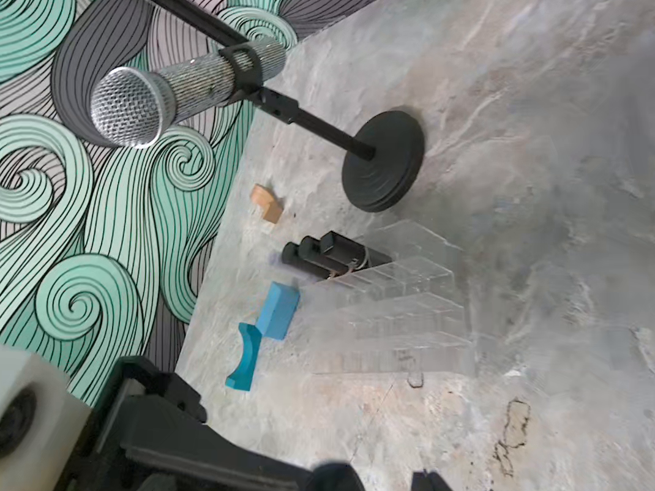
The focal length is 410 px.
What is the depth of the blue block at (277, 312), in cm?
49.4
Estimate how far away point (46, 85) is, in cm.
65.3
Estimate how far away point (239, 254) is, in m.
0.658
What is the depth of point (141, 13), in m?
0.738
